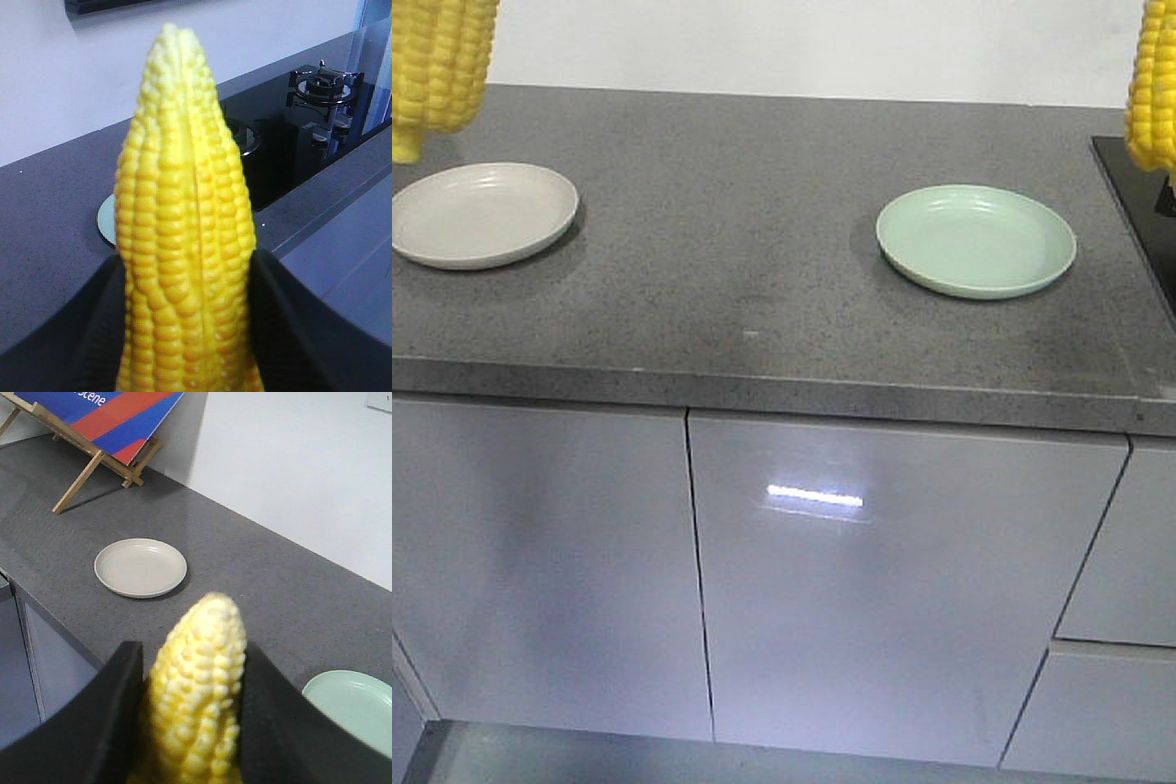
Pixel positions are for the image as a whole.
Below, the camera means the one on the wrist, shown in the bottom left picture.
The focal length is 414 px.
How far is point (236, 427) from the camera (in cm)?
102.9
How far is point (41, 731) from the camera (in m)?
0.07
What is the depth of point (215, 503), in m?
1.13
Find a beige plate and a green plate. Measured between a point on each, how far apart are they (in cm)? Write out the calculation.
Beige plate: pixel (141, 567), depth ~ 87.7 cm
Green plate: pixel (368, 721), depth ~ 62.6 cm
Offset in the image plane ~ 43.5 cm
Depth offset = 87.7 - 62.6 = 25.1 cm
Straight-line distance = sqrt(offset in the image plane**2 + depth offset**2) = sqrt(43.5**2 + 25.1**2) = 50.2 cm
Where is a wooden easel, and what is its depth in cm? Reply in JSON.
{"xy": [90, 449], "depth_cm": 101.4}
